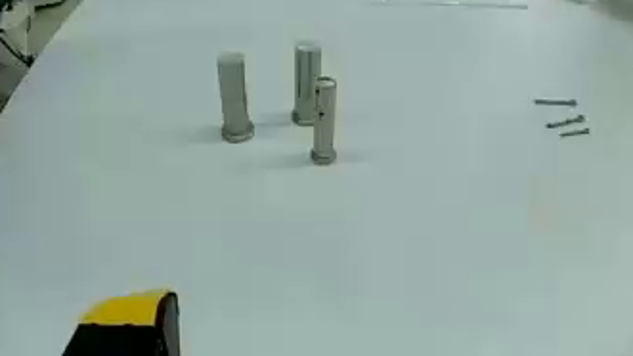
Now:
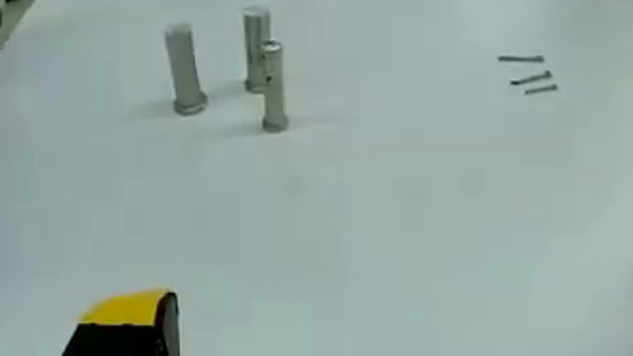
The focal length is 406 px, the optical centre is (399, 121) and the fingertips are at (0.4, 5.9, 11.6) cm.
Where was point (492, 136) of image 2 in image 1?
[528, 178]
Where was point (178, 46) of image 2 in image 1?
[230, 75]
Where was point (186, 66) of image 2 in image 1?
[236, 94]
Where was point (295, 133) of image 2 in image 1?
[341, 165]
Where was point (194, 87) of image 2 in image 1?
[242, 115]
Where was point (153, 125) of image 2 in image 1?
[196, 149]
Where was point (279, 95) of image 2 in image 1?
[330, 128]
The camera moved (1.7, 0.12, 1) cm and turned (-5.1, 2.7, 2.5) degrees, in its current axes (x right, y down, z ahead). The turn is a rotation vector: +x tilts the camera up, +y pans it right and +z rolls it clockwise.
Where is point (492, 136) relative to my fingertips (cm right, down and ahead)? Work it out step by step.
Match in image 1: (528, 178)
Lens distortion: too large to triangulate
Depth by eye ≈ 29.6 cm
Right of the camera ≈ 6.9 cm
Down from the camera ≈ 1.2 cm
Offset = (right, down, depth) - fingertips = (6.9, 1.2, 29.6) - (0.4, 5.9, 11.6) = (6.5, -4.7, 18.0) cm
Between the fingers? no
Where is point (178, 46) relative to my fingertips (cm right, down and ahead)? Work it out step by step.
Match in image 1: (230, 75)
Lens distortion: too large to triangulate
Depth by eye ≈ 24.0 cm
Right of the camera ≈ -14.8 cm
Down from the camera ≈ -5.0 cm
Offset = (right, down, depth) - fingertips = (-14.8, -5.0, 24.0) - (0.4, 5.9, 11.6) = (-15.2, -10.9, 12.4) cm
Between the fingers? no
